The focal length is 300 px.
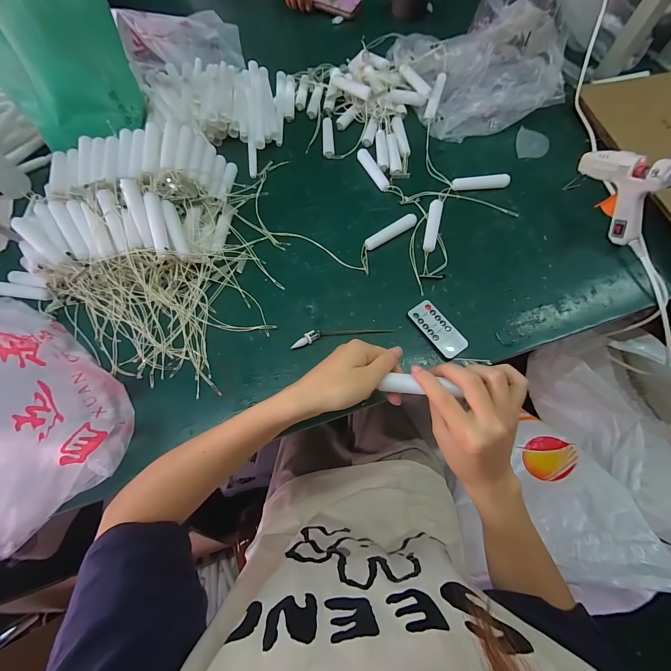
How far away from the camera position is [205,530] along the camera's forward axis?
771mm

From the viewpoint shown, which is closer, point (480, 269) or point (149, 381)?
point (149, 381)

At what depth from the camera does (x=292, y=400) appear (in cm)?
26.7

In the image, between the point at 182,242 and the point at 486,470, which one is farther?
the point at 182,242

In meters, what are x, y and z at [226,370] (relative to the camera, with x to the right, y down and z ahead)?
(-0.145, 0.046, 0.403)

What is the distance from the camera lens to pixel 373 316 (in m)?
0.42

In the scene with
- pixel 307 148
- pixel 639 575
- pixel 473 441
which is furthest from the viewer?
pixel 307 148

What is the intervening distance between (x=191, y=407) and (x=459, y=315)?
14.78 inches

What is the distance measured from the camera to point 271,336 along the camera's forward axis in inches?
16.27

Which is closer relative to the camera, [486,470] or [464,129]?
[486,470]

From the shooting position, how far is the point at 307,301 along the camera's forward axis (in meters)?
0.44

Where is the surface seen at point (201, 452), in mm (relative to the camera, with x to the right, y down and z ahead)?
(-124, 108, 279)

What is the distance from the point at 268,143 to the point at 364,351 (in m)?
0.46

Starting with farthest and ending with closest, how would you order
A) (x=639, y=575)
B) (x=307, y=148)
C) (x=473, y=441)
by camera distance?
(x=307, y=148) > (x=639, y=575) > (x=473, y=441)

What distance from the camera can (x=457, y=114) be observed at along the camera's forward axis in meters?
0.56

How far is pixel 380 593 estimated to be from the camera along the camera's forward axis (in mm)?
257

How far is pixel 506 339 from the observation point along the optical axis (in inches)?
16.24

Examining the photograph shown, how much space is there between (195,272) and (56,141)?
1.141 ft

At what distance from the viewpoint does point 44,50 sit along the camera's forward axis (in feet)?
1.37

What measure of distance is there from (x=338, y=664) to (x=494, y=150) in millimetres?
713

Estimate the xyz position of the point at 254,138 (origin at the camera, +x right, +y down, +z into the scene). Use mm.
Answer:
(-140, -339, 521)

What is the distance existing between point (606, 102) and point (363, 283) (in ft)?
1.92

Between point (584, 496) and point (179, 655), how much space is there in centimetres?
57.5
